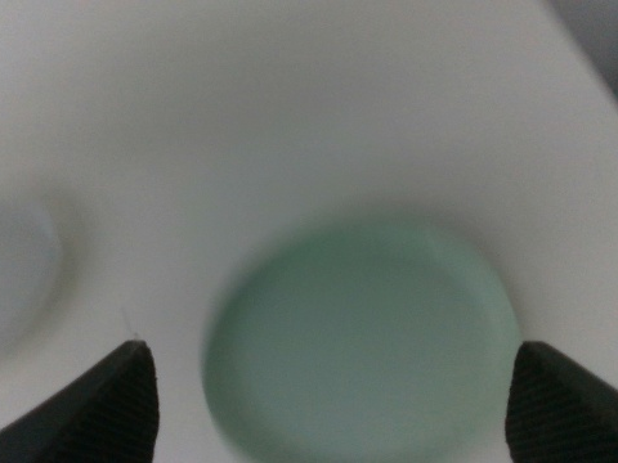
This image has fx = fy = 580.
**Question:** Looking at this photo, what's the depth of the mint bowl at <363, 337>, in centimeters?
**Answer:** 36.1 cm or so.

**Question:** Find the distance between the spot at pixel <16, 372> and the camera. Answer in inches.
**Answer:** Its depth is about 15.7 in.

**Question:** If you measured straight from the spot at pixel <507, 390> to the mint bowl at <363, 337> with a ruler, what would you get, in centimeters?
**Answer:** Close to 8.7 cm.

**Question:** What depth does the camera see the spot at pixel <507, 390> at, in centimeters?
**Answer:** Somewhere near 32.2 cm.

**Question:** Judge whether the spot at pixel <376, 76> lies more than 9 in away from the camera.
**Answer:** yes

